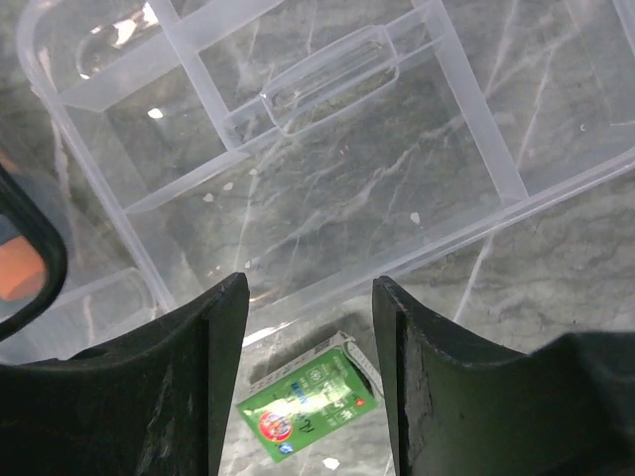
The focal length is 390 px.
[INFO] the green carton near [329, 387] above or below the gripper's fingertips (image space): below
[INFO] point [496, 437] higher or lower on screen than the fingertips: lower
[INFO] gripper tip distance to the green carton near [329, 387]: 5 cm
